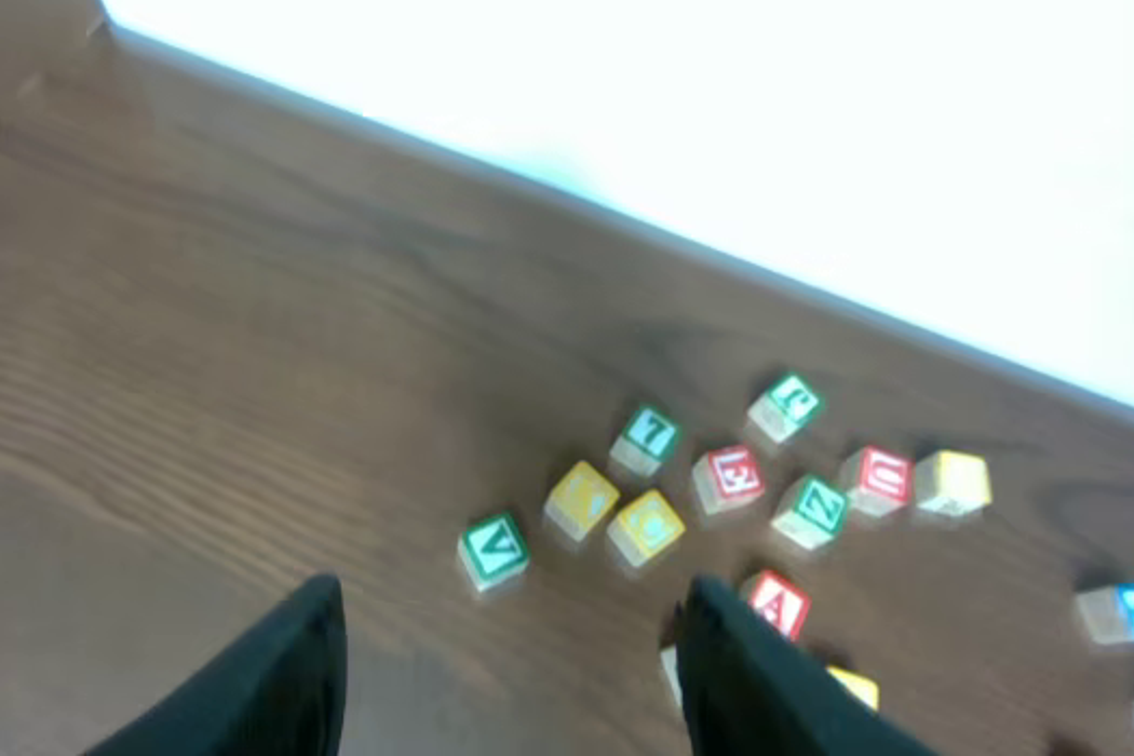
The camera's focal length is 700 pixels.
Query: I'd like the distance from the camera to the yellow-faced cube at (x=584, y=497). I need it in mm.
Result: 402 millimeters.
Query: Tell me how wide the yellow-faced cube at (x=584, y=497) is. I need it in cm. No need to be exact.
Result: 4 centimeters.
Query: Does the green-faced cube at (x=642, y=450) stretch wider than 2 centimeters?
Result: Yes.
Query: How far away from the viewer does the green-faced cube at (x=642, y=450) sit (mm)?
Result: 420 millimeters.
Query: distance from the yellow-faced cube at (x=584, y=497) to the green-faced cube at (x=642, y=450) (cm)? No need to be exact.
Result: 5 centimeters.
